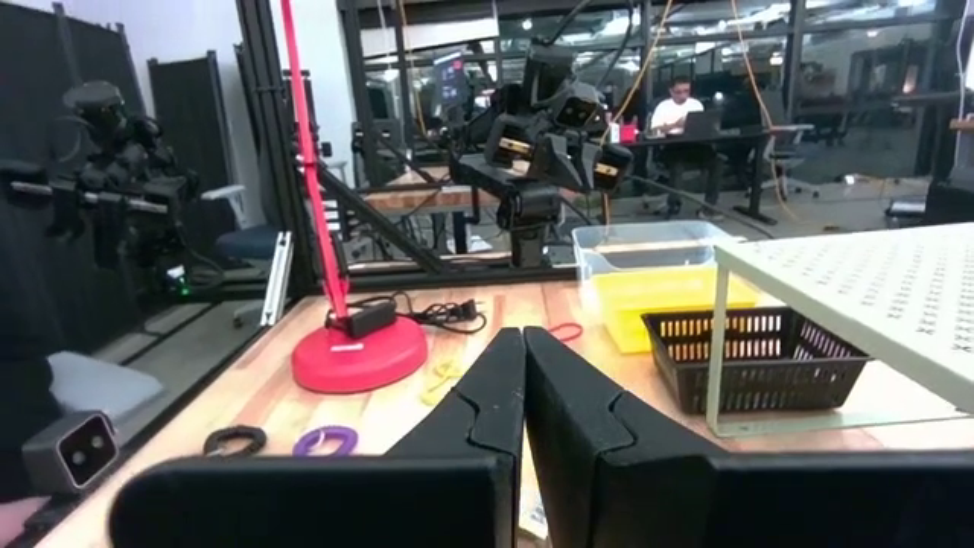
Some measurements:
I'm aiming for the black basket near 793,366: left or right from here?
I'm going with right.
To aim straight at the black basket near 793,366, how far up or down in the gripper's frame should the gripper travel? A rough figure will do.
Nudge it 0.15 m down.
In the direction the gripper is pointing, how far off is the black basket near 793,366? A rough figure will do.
Still 0.24 m.
